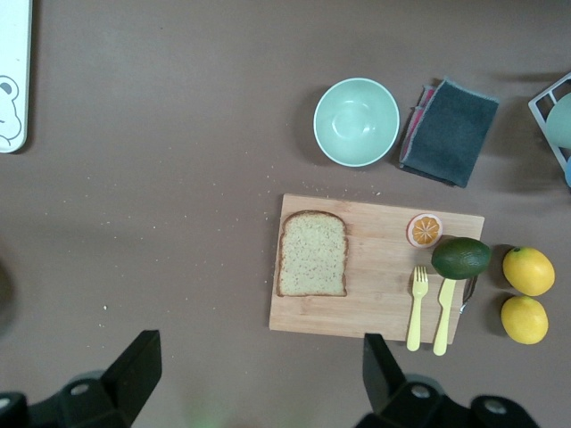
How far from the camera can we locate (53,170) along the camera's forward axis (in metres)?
0.535

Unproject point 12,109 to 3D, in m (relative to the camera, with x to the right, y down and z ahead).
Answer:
(-0.408, -0.158, 0.508)

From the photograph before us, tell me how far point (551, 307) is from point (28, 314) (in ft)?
3.015

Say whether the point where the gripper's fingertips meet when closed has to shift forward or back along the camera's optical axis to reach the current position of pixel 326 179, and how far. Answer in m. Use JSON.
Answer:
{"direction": "forward", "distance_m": 0.383}

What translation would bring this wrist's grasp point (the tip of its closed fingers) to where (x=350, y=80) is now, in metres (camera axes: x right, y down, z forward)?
(0.096, -0.243, 0.304)

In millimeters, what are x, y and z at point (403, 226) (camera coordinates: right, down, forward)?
(186, 18, 553)

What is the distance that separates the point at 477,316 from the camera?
23.95 inches

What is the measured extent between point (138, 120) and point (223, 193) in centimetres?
16.7

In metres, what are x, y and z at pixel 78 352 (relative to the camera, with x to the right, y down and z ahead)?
(-0.376, 0.246, 0.612)

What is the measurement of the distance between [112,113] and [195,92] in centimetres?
13.0

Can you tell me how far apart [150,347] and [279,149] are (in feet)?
1.402

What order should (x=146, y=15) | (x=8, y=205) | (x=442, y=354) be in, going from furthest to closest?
(x=442, y=354) → (x=8, y=205) → (x=146, y=15)

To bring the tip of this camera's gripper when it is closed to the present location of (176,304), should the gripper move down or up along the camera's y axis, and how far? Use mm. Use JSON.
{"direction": "down", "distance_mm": 94}

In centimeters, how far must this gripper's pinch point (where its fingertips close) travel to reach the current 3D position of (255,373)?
51.9

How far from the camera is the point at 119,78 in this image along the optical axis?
50.5 centimetres

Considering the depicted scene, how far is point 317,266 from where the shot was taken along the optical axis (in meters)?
0.558

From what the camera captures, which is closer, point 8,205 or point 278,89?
point 278,89

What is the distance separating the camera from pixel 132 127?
0.522 metres

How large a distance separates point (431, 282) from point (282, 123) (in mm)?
358

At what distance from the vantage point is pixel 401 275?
57.3cm

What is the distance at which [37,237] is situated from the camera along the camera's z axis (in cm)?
56.0

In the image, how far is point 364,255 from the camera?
563 millimetres

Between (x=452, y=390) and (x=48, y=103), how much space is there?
84.3cm

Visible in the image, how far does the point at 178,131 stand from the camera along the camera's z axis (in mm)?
525

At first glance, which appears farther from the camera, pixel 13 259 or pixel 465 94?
pixel 13 259

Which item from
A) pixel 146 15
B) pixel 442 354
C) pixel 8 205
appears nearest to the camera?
pixel 146 15

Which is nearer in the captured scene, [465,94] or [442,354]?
[465,94]
